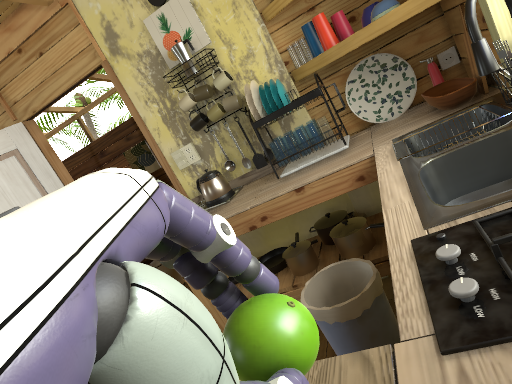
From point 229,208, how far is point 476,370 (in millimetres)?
1524

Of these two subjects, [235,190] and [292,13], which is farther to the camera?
[235,190]

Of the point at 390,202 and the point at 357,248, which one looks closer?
the point at 390,202

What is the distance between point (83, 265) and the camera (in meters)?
0.073

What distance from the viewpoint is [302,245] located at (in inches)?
75.15

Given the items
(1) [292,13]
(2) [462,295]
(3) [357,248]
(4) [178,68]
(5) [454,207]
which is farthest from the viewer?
(4) [178,68]

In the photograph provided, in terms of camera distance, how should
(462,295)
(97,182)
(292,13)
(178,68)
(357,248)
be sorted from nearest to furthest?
(97,182) < (462,295) < (357,248) < (292,13) < (178,68)

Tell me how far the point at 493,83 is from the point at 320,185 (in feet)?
2.577

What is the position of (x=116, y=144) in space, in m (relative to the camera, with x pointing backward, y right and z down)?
(-3.731, -1.408, -0.479)

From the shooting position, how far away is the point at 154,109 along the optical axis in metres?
2.266

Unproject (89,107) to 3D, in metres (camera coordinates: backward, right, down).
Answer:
(-3.662, -1.650, -0.837)

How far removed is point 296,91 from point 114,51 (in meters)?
1.118

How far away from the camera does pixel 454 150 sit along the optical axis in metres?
1.057

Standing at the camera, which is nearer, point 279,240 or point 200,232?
point 200,232

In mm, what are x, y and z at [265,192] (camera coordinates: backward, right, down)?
(-1812, 47, 2)

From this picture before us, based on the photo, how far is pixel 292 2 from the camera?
1.879 metres

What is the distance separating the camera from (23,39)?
92.09 inches

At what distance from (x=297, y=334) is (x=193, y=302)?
78 millimetres

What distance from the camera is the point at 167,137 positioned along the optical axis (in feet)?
7.577

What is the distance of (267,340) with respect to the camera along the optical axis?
0.488ft

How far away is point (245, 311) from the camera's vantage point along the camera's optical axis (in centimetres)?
16.0

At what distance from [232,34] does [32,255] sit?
2115 mm
